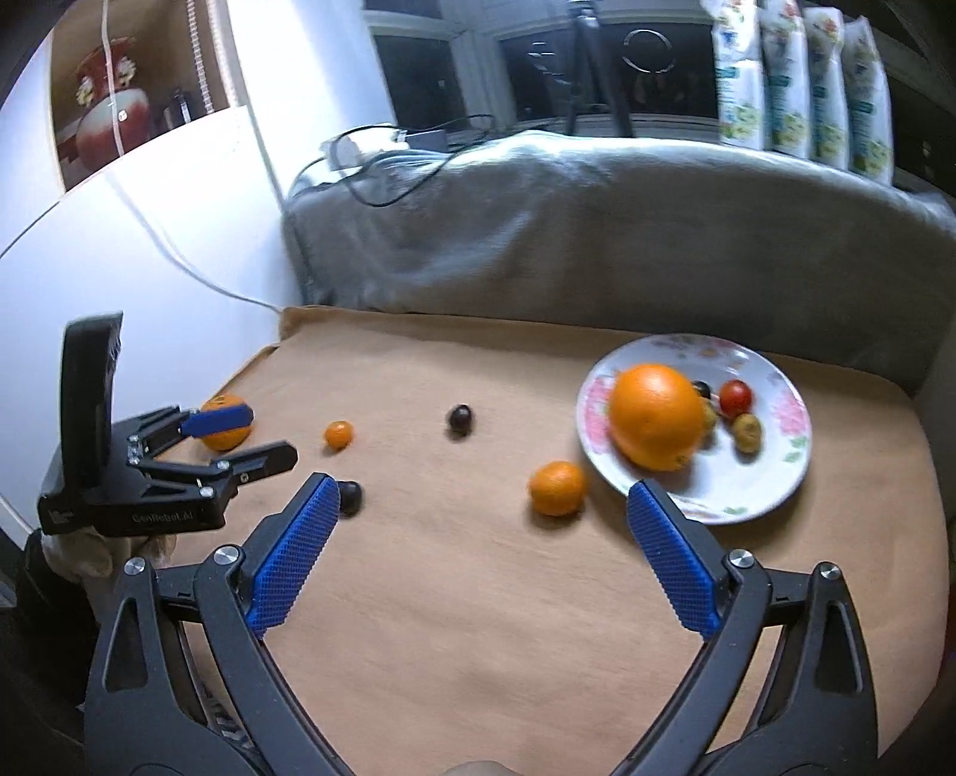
Query: Determine the physical width of the small orange located at (559, 486).
Result: 3.6 centimetres or so.
Query: depth from camera for the tan blanket located at (449, 631)
Result: Somewhere near 17.6 centimetres.
